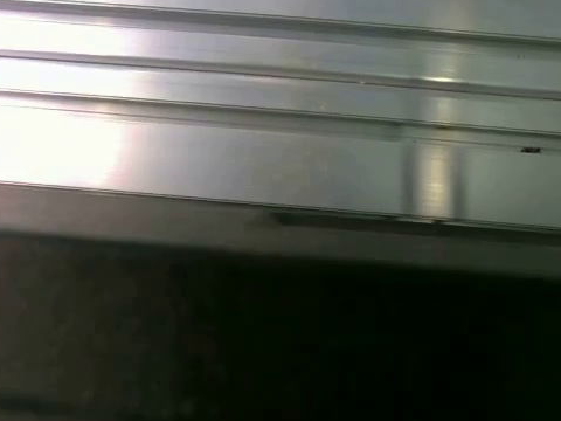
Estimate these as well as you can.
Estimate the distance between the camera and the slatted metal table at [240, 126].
7.8 inches from the camera.
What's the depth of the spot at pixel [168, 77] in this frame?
Estimated at 7.7 inches.
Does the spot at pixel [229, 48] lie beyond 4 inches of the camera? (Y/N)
Y
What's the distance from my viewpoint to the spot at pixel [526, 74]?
It's 7.8 inches away.
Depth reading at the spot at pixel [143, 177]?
Around 7.8 inches.
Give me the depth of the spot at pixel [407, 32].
The depth is 7.8 inches.
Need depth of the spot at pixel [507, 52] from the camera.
Approximately 7.8 inches.
